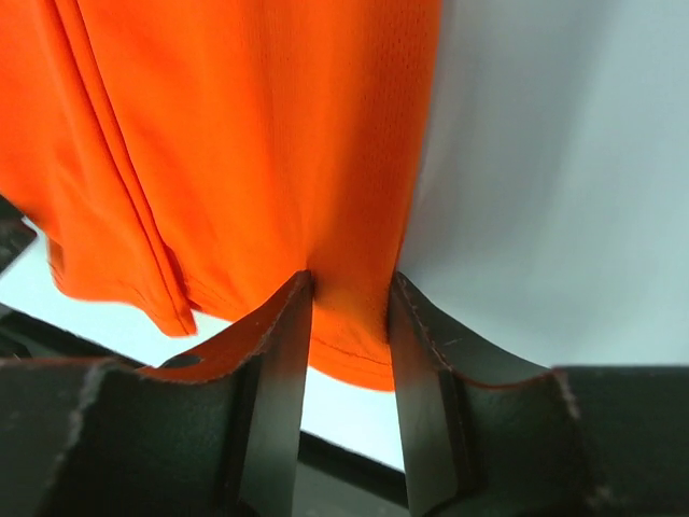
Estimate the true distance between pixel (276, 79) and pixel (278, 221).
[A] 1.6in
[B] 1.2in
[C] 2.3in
C
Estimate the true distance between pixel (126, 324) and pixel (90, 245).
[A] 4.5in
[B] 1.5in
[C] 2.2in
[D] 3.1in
C
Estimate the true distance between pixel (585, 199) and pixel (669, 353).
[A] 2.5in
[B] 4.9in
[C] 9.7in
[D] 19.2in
A
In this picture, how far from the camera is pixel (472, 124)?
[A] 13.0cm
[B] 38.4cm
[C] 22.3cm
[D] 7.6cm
A
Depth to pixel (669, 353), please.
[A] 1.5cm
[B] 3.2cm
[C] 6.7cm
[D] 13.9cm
D
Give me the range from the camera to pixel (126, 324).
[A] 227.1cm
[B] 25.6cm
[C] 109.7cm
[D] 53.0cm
B
